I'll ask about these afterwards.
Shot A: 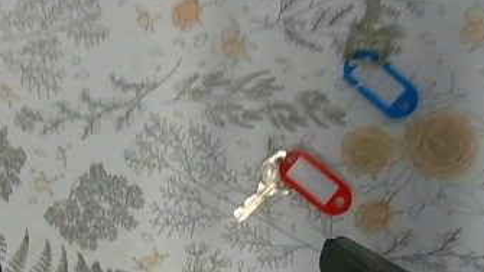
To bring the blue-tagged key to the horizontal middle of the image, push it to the left.
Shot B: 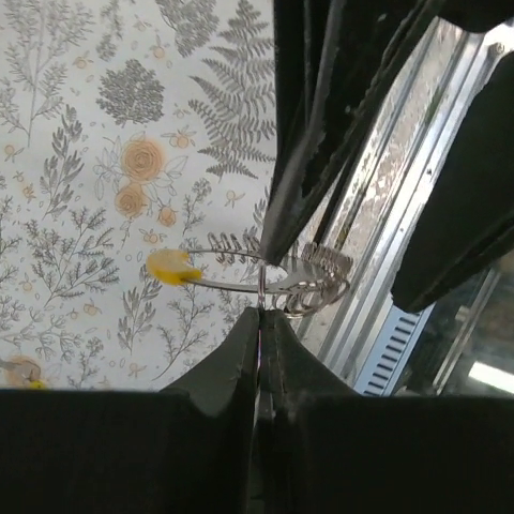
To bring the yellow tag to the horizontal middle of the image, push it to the right.
